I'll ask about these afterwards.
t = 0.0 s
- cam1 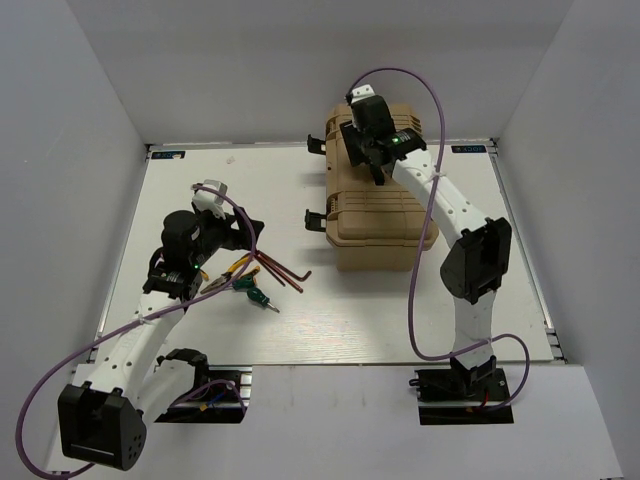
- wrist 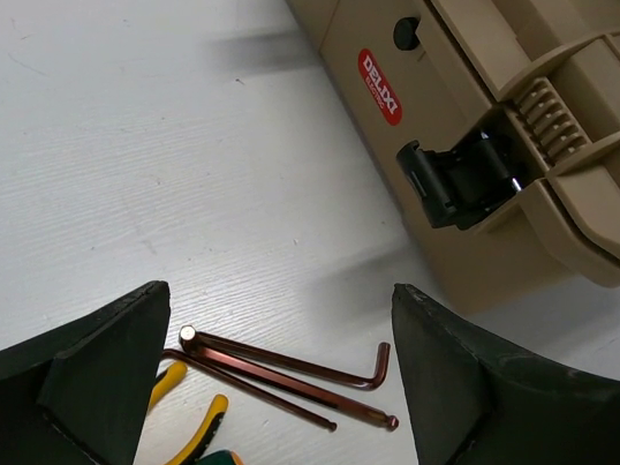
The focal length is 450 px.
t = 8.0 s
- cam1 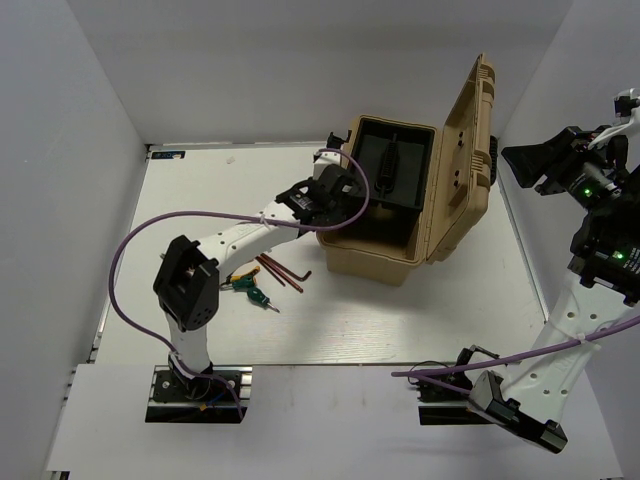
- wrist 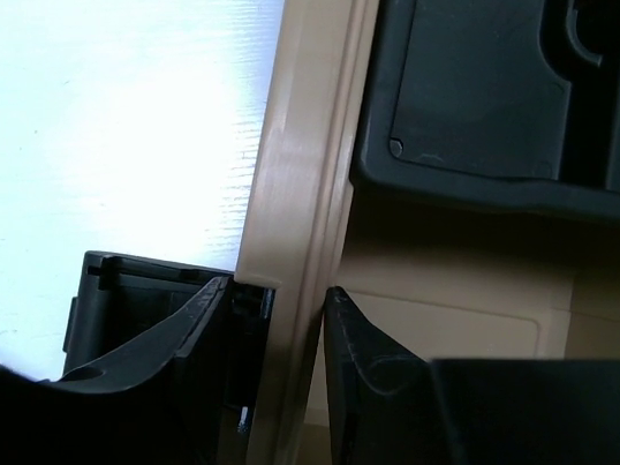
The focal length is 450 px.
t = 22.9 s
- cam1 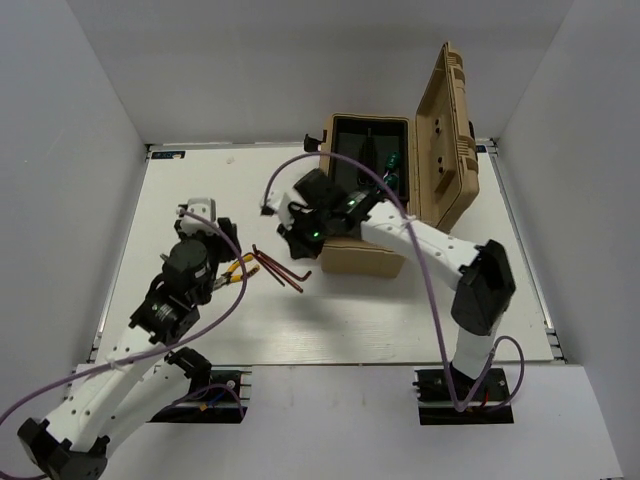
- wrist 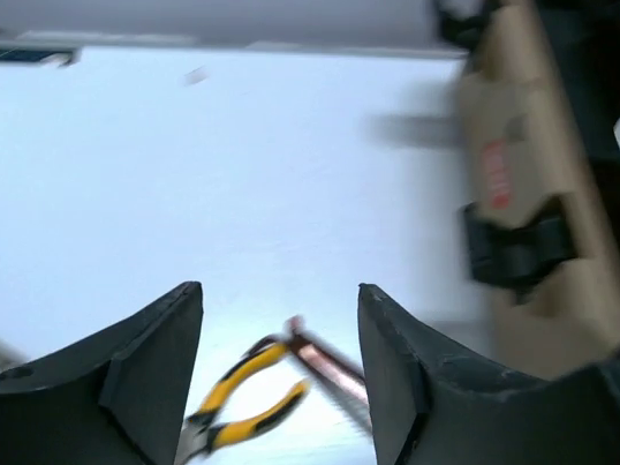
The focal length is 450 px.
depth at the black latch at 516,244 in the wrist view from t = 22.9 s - 31 cm.
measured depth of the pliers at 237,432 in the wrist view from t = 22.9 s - 35 cm.
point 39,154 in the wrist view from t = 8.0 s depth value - 28 cm.
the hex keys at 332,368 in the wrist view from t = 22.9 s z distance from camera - 39 cm.
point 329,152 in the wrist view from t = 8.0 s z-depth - 13 cm.
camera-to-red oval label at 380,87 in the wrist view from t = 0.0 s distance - 39 cm.
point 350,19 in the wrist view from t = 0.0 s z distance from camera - 40 cm.
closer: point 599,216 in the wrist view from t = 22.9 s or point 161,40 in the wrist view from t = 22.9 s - Point 599,216 in the wrist view from t = 22.9 s.
